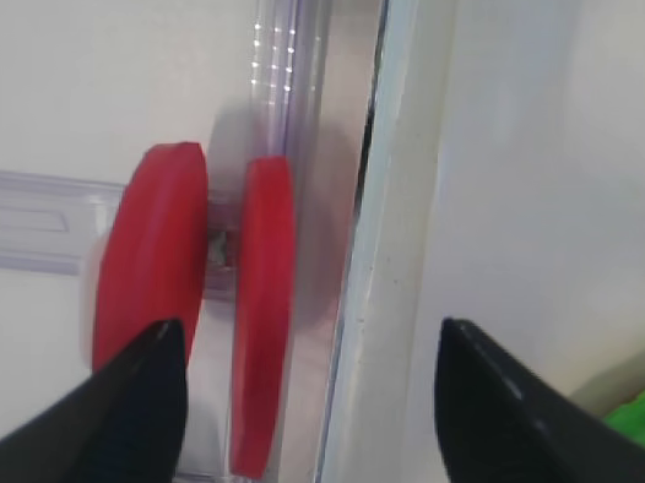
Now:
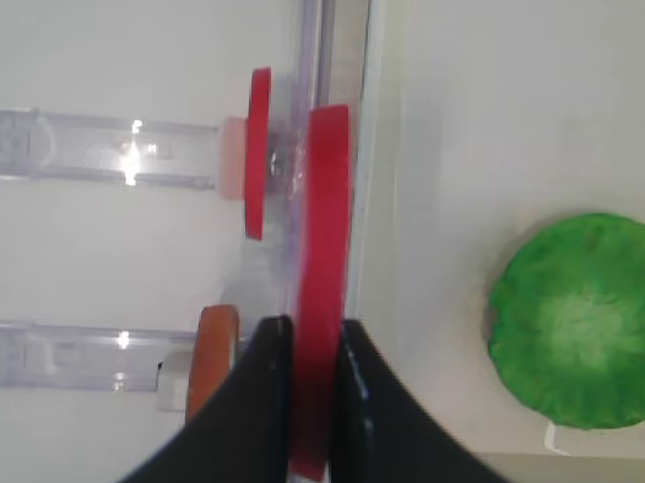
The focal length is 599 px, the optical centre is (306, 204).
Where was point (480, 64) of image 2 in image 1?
[579, 105]
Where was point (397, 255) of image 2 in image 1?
[411, 386]
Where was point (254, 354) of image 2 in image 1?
on the gripper
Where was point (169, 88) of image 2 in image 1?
[56, 128]
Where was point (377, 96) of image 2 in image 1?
[394, 151]
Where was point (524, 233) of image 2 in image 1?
[616, 370]
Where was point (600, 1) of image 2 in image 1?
out of view
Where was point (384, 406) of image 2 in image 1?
on the gripper
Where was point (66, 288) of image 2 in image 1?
out of view
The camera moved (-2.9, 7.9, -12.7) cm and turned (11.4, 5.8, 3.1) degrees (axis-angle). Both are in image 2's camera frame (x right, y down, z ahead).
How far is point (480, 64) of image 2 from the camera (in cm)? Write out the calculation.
In image 1: (579, 105)
Lens distortion: small
With the camera's turn undone = (579, 105) rotated by (-11.4, -5.8, -3.1) degrees = (503, 214)
Parallax in y = 214 - 64 = 150 px
Pixels from centre = 214 - 204 = 10 px
Depth = (focal length * move down - pixels from centre * move ahead) / parallax = (599 * 7.9 - 10 * (-12.7)) / 150 = (4732.1 - (-127)) / 150 = 4859.1 / 150 = 32.4 cm
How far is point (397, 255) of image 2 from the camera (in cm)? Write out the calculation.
In image 1: (411, 386)
Lens distortion: small
With the camera's turn undone = (411, 386) rotated by (-11.4, -5.8, -3.1) degrees = (369, 518)
Parallax in y = 518 - 255 = 263 px
Pixels from centre = 518 - 204 = 314 px
Depth = (focal length * move down - pixels from centre * move ahead) / parallax = (599 * 7.9 - 314 * (-12.7)) / 263 = (4732.1 - (-3987.8)) / 263 = 8719.9 / 263 = 33.2 cm
